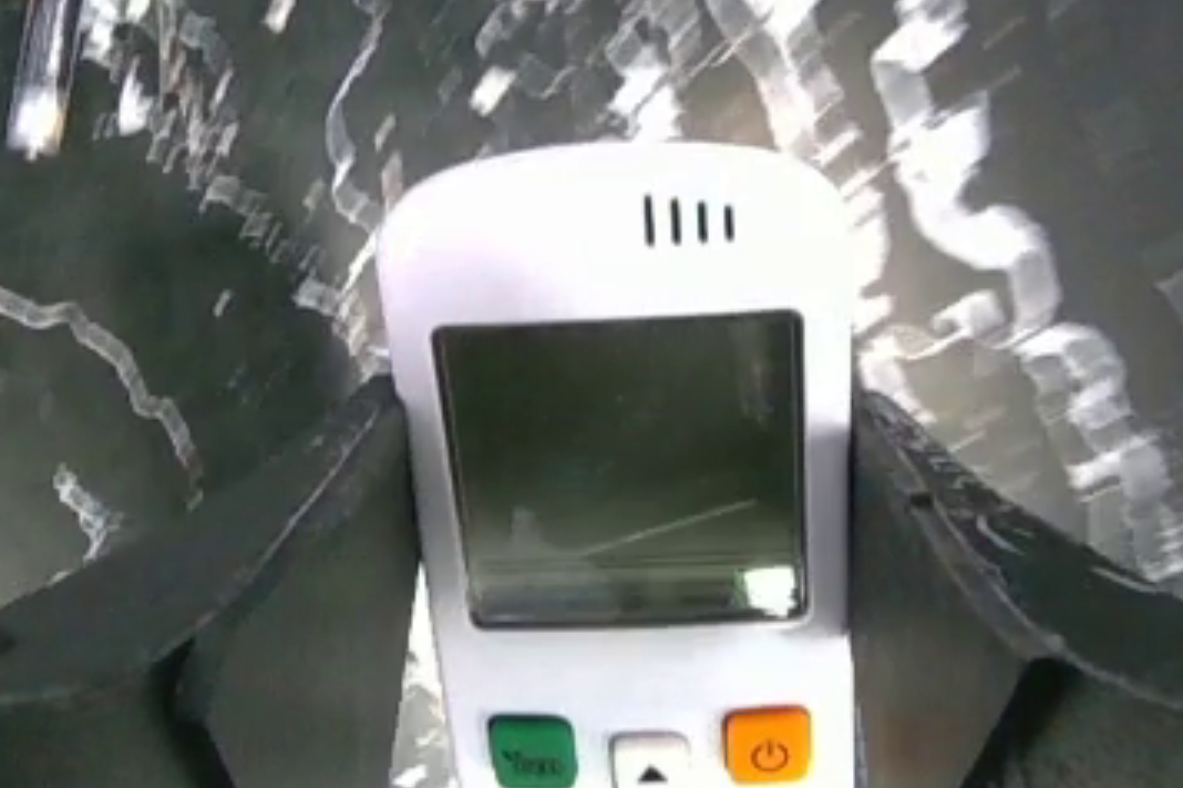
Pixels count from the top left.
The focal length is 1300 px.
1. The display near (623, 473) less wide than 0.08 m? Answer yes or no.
yes
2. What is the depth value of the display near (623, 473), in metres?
0.128 m, roughly.
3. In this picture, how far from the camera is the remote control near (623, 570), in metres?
0.130 m or so.
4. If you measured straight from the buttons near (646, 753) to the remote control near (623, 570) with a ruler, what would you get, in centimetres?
2.2 cm
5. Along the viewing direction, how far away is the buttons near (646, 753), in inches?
5.4 in.
